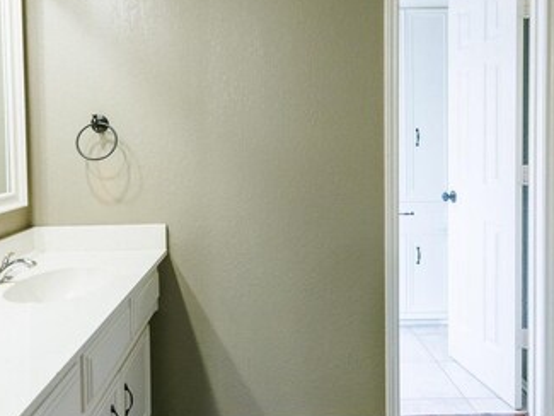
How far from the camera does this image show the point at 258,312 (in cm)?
215

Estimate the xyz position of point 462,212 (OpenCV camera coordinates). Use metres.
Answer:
(1.02, 0.01, 2.83)

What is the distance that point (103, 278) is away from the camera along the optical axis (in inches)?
66.6

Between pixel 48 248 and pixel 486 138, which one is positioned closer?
pixel 48 248

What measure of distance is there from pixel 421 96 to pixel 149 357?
2.51 meters

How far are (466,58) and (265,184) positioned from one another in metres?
1.44

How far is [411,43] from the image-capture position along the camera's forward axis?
11.0 ft

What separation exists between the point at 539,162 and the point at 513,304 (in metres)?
0.69

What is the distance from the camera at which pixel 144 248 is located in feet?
6.69

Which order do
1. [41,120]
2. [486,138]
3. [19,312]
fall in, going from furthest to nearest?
1. [486,138]
2. [41,120]
3. [19,312]

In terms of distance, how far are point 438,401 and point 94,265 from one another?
6.07 feet

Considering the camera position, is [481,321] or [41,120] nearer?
[41,120]

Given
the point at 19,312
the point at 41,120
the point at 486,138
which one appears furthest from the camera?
the point at 486,138

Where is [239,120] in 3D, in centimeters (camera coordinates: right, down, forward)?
(-17, -38, 203)

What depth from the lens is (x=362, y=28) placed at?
2.04 m

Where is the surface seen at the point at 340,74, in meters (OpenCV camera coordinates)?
(0.26, -0.58, 2.06)

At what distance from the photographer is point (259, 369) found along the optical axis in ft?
7.16

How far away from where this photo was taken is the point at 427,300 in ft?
11.9

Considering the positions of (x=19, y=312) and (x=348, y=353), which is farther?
(x=348, y=353)

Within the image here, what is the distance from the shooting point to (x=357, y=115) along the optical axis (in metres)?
2.09

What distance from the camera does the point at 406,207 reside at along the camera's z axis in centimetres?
351

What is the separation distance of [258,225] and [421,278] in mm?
1895

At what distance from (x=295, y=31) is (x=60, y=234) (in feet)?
4.38
